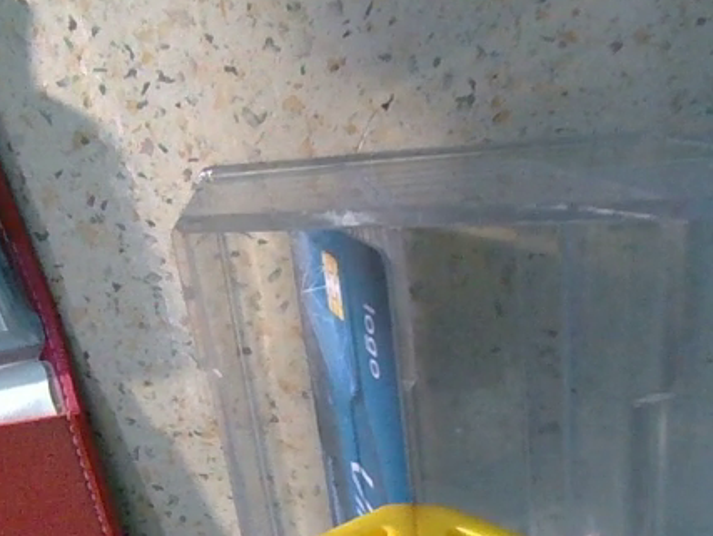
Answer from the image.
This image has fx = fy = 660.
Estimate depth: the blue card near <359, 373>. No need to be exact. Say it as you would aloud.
twelve centimetres
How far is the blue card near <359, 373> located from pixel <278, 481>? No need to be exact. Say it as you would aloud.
six centimetres
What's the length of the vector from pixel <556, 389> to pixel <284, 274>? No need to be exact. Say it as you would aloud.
six centimetres
